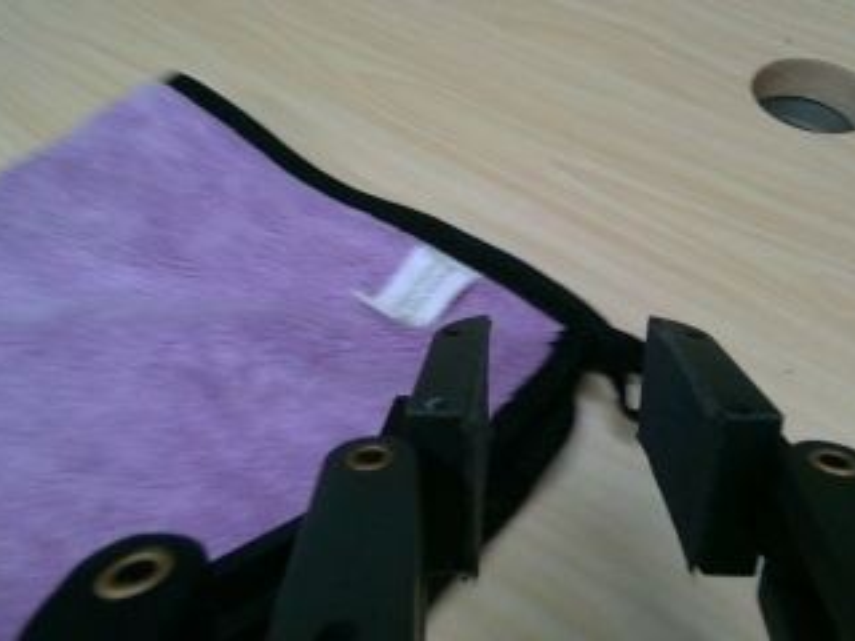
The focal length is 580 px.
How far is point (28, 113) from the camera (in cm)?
23.7
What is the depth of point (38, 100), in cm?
24.1
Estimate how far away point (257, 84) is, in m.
0.244
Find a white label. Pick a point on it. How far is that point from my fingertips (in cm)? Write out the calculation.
Where the fingertips would meet: at (554, 365), depth ≈ 11.2 cm
White label: at (415, 284), depth ≈ 16.8 cm
Ahead = object depth - fingertip depth = 16.8 - 11.2 = 5.6 cm
Right of the fingertips ≈ -3.6 cm
Down from the fingertips ≈ -1.9 cm
Total distance = √(ahead² + right² + down²) = √(5.6² + (-3.6)² + (-1.9)²) = 6.9 cm
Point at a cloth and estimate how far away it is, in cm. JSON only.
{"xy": [145, 308], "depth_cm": 16.8}
